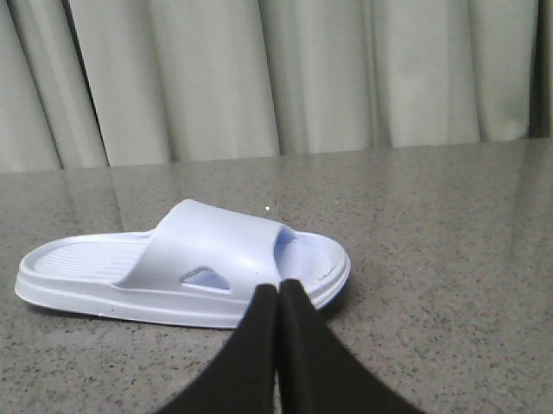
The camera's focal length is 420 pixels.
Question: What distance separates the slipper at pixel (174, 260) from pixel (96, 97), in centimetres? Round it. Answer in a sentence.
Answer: The actual distance between the slipper at pixel (174, 260) and pixel (96, 97) is close to 43 centimetres.

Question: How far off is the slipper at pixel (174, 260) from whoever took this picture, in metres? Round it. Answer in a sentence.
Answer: Measured from the camera, the slipper at pixel (174, 260) is 0.26 metres away.

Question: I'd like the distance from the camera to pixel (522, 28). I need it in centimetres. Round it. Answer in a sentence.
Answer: Along the camera's viewing axis, pixel (522, 28) is 57 centimetres out.

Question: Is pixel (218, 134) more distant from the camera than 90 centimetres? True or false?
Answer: False

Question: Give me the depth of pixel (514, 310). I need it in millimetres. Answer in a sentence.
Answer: The distance from the camera to pixel (514, 310) is 260 millimetres.

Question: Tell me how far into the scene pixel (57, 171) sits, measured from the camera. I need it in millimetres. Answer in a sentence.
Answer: The camera sees pixel (57, 171) at a depth of 655 millimetres.

